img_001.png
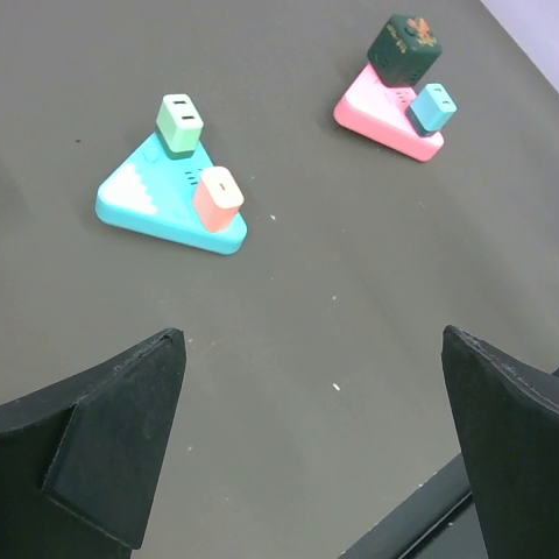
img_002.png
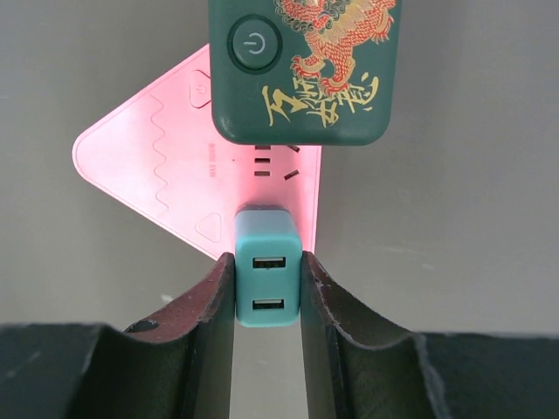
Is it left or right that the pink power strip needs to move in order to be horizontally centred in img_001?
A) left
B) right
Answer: A
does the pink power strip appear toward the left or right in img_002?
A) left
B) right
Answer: A
